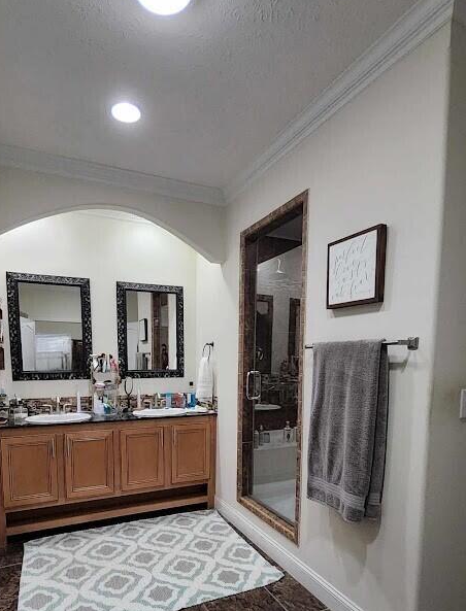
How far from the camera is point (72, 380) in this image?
10.3ft

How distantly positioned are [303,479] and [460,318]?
1.27m

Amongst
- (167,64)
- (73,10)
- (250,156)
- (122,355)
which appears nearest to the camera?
(73,10)

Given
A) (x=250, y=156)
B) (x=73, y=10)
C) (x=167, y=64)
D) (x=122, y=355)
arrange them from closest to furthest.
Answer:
1. (x=73, y=10)
2. (x=167, y=64)
3. (x=250, y=156)
4. (x=122, y=355)

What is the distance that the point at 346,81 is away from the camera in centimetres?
184

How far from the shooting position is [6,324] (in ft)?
9.64

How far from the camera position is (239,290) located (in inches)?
112

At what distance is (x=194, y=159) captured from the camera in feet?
8.41

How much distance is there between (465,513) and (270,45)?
2.23 metres

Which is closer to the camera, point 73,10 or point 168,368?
point 73,10

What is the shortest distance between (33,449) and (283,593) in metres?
1.93

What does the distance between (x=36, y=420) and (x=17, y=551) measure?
0.89 meters

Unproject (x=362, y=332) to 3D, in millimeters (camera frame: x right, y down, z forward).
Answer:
(627, 137, 1756)

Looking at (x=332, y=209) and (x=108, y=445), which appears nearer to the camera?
(x=332, y=209)

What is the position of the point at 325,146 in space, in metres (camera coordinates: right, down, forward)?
(0.51, -0.88, 2.07)

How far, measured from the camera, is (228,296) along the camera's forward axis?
9.92 ft

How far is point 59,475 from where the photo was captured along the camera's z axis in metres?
2.55

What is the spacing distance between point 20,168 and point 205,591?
2.97 metres

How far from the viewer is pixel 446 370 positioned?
148 cm

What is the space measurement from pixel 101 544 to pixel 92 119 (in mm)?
2803

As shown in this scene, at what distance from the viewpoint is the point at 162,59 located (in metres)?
1.69

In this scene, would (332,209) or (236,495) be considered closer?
(332,209)

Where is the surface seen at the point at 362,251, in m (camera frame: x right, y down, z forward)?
(0.62, -0.25, 1.75)
